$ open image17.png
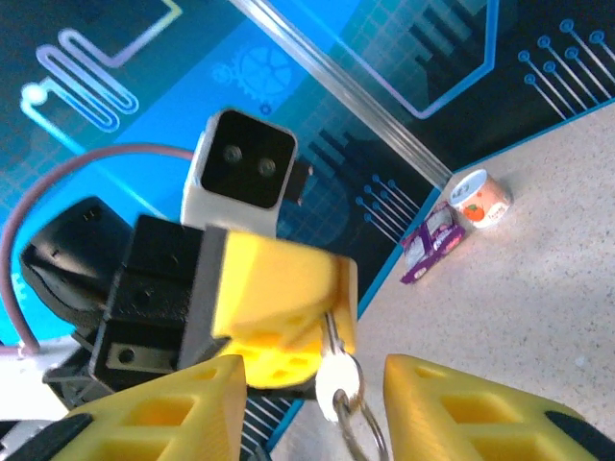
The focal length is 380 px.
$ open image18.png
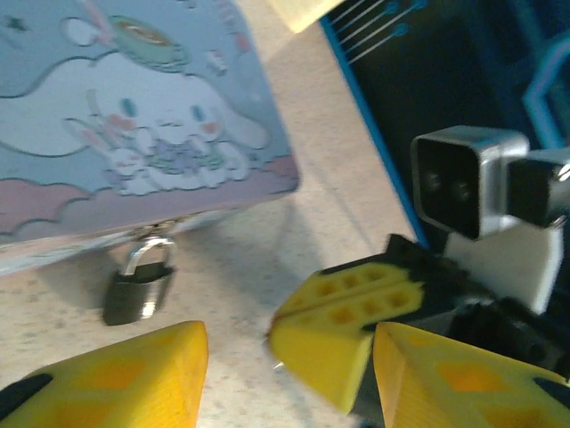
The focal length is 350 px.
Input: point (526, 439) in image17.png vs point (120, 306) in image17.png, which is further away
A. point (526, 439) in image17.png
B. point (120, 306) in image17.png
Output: B
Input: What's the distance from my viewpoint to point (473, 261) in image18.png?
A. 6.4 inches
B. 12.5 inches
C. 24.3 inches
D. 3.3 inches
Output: A
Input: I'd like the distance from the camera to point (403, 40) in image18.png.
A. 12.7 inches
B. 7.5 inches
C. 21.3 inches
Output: C
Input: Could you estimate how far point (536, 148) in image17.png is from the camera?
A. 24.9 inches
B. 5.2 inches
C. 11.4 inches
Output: A
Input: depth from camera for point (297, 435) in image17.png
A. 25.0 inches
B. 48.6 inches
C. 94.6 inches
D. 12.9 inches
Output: A
